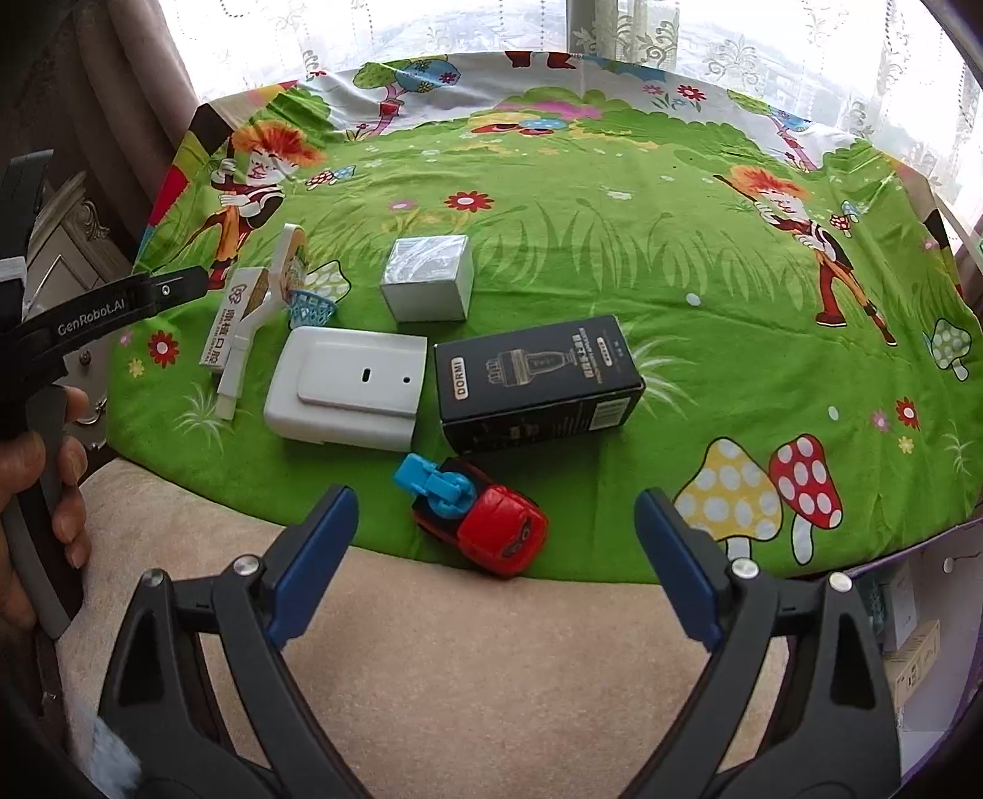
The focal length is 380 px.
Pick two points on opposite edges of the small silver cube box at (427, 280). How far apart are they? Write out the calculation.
Actual span ≈ 5.0 cm
Opposite edges: (425, 236), (429, 322)
Span in pixels = √((429 − 425)² + (322 − 236)²) = 86 px
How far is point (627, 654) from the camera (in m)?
0.094
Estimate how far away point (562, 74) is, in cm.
41.2
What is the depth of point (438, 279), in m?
0.190
